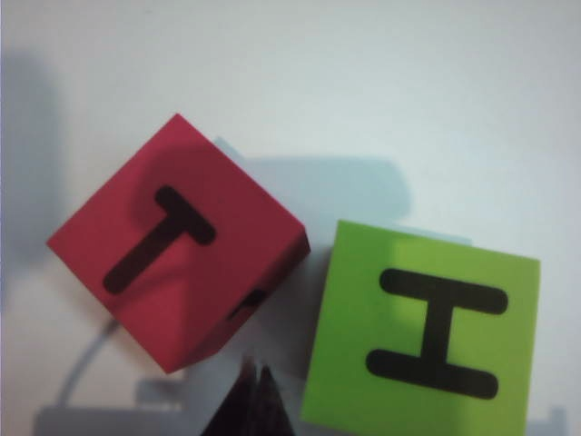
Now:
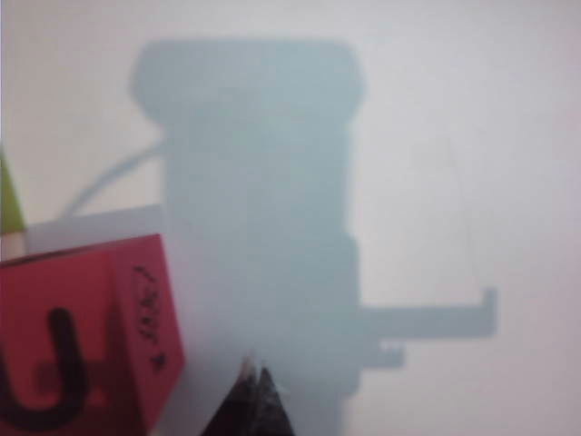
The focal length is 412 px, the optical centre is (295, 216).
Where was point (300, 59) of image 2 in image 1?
out of view
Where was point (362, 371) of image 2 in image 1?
out of view
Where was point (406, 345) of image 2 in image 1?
out of view
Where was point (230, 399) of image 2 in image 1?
on the gripper
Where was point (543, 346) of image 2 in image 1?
out of view
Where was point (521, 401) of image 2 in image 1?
out of view
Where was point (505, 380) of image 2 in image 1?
out of view
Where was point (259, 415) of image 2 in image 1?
on the gripper
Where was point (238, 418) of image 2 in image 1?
on the gripper
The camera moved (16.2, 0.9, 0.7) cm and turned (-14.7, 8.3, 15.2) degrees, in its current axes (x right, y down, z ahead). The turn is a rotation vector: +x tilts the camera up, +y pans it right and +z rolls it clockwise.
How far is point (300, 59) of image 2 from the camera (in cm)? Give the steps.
In image 1: out of view, so can't triangulate
Estimated depth ≈ 15.8 cm
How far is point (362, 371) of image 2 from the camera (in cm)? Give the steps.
In image 1: out of view, so can't triangulate
Estimated depth ≈ 16.5 cm
